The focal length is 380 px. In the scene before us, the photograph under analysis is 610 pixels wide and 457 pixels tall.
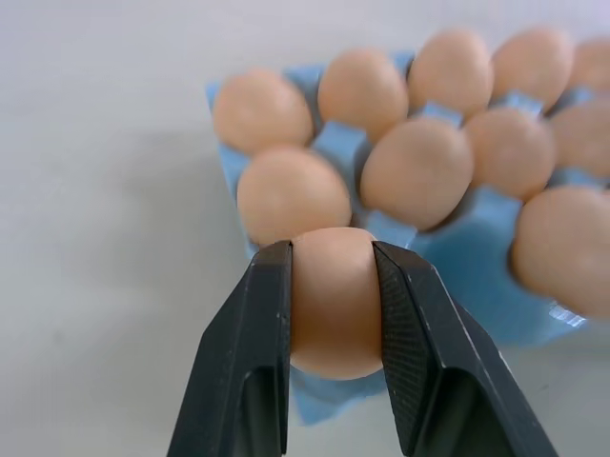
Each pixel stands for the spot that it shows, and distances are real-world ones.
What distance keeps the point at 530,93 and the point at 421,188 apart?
8.1 centimetres

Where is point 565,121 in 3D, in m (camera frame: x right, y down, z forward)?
(0.112, -0.047, 0.158)

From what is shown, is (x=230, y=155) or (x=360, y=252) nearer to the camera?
(x=360, y=252)

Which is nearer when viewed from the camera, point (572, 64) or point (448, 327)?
point (448, 327)

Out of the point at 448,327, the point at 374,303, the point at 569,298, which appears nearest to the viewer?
the point at 448,327

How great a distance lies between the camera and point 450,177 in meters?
0.133

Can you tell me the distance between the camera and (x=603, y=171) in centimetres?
15.0

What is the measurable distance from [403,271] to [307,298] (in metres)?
0.022

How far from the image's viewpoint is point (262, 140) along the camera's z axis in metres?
0.145

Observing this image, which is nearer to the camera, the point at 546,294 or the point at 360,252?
the point at 360,252

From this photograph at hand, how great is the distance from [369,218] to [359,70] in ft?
0.200

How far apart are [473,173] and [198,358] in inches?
4.95

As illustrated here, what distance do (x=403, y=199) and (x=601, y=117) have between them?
0.307ft

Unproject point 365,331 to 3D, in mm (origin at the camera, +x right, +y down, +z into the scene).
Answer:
(14, 22, 83)

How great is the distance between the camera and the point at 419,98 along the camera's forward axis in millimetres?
165

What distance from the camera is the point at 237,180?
5.68 inches

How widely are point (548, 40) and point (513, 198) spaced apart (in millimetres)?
80

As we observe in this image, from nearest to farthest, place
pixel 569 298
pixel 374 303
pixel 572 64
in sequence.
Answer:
pixel 374 303 → pixel 569 298 → pixel 572 64

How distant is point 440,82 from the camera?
0.160 m

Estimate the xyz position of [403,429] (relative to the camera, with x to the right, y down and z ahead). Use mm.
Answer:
(19, 37, 69)

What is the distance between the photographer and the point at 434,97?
161mm

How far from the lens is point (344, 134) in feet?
0.502

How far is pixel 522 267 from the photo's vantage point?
0.448 ft
